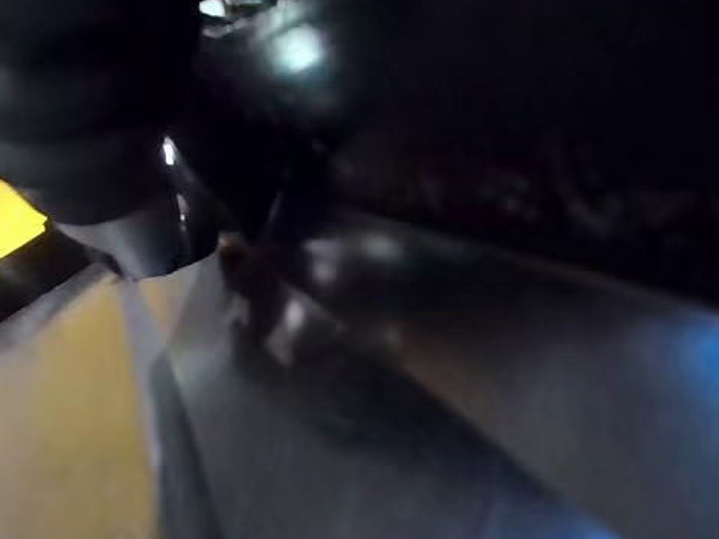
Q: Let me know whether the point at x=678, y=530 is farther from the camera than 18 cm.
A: no
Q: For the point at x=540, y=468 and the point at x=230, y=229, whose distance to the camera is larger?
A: the point at x=230, y=229
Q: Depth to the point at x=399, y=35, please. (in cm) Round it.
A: 7 cm
